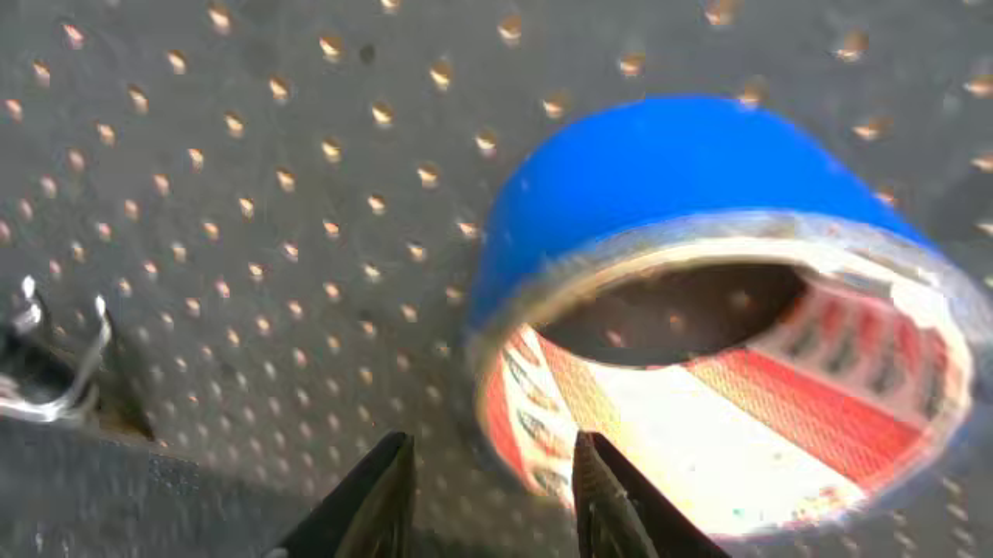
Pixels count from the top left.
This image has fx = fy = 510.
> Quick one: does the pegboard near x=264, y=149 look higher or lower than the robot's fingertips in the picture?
Higher.
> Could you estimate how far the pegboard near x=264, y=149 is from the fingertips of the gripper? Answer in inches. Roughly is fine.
4 inches.
